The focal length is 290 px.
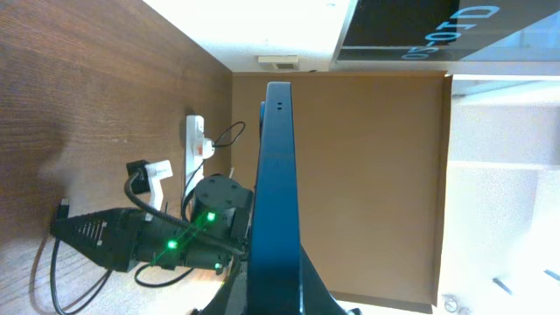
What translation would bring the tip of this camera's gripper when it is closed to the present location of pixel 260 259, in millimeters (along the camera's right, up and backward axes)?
(-4, 9, 26)

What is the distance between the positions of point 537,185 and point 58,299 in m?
3.186

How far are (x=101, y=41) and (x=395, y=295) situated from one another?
114.4cm

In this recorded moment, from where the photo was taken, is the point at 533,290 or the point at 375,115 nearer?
the point at 375,115

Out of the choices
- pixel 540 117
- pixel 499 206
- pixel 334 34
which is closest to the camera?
pixel 334 34

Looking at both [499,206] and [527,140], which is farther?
[499,206]

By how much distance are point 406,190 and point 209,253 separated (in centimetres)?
85.8

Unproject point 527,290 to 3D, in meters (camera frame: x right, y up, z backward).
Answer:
(2.164, -1.167, -2.468)

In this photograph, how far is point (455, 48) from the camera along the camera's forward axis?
0.856m

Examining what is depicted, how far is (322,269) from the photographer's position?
1.067m

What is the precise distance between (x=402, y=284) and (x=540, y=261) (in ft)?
7.630

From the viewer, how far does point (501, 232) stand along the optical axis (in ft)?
8.064

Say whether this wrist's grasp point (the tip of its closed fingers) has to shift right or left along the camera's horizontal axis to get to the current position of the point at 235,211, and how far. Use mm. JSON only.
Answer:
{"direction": "left", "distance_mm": 49}

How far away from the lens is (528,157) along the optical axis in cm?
208.3

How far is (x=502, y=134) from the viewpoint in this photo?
6.885 ft

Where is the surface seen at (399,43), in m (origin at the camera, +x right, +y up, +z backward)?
(0.353, 0.341, -0.839)

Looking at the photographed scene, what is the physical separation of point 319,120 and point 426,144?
38.7cm

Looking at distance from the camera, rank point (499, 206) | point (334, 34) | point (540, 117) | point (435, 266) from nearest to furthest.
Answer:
point (334, 34) → point (435, 266) → point (540, 117) → point (499, 206)

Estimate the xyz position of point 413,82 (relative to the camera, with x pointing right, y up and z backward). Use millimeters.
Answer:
(472, 267, -1004)

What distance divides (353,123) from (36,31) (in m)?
0.896

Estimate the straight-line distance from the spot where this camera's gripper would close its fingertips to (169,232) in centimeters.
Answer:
28.9

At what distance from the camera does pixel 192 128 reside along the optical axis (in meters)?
0.697

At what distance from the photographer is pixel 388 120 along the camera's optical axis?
1.016 meters

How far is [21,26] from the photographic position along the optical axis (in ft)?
0.973

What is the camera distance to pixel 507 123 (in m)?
2.091

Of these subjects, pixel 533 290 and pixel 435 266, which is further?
pixel 533 290

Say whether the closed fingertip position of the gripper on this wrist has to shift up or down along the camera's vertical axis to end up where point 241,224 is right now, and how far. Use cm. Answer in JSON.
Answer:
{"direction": "down", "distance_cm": 4.3}
